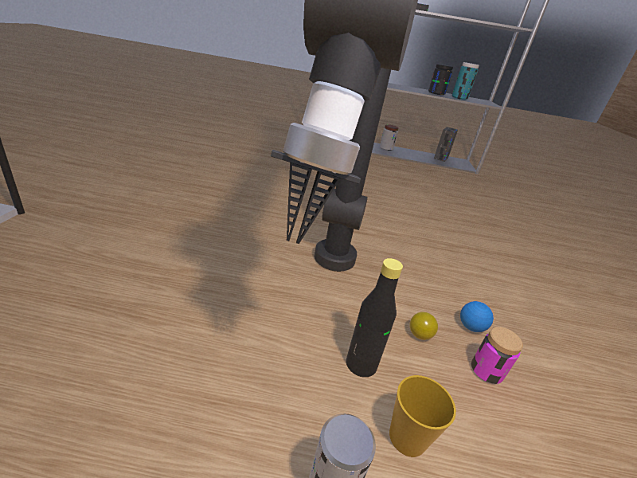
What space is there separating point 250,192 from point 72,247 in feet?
1.80

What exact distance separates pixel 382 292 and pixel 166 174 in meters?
0.99

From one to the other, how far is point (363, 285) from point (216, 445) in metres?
0.48

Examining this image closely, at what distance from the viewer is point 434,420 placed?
532 millimetres

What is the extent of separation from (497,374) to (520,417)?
0.239ft

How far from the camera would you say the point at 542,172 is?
1.98m

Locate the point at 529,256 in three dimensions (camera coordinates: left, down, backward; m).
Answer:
(-0.669, 0.057, -1.107)

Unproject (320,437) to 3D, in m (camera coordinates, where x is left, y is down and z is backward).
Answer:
(-0.002, 0.232, -0.408)

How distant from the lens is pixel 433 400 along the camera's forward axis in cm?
53.3

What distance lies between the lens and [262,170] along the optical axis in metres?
1.40

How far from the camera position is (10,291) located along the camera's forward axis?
2.229 feet

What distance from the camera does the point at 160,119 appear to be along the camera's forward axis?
178.2 centimetres

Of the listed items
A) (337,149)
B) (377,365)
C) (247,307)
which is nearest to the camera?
(337,149)

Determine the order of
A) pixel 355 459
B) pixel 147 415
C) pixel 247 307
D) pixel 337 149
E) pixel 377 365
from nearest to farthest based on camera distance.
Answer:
pixel 337 149
pixel 355 459
pixel 147 415
pixel 377 365
pixel 247 307

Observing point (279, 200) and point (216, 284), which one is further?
point (279, 200)

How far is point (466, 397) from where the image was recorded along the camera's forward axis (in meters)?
0.62

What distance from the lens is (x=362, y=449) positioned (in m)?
0.40

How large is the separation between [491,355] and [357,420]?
33.2cm

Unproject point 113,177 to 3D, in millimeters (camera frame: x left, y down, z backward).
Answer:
(678, -204, -1156)

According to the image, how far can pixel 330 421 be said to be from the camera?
423 millimetres

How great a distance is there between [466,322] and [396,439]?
33.1cm

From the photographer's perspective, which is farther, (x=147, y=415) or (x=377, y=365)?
(x=377, y=365)
